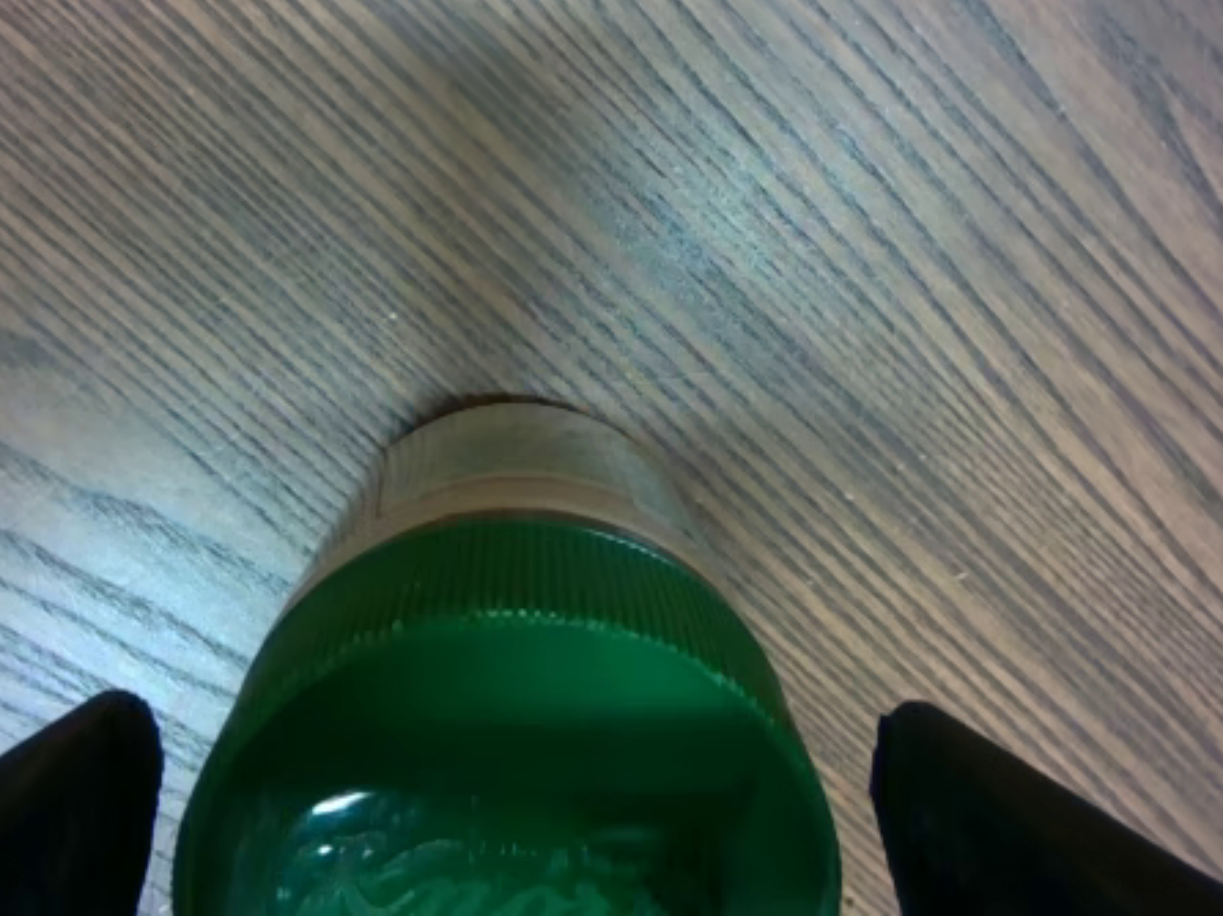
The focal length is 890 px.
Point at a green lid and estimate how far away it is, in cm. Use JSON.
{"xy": [511, 747], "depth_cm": 8.4}
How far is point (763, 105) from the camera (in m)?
0.15
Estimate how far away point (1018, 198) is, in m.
0.15
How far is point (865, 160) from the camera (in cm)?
15.3
